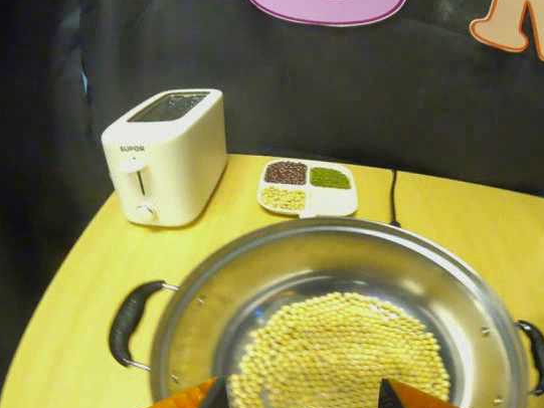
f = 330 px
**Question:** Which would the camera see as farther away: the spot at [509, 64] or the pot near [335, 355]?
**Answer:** the spot at [509, 64]

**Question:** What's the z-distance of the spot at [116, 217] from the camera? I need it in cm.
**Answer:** approx. 44.7 cm

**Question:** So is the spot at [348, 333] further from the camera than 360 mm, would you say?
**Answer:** no

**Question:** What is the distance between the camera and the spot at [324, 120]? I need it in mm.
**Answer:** approx. 539 mm

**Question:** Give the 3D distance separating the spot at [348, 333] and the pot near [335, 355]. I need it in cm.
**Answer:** approx. 2.8 cm

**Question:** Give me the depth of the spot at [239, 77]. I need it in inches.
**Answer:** approx. 20.0 in

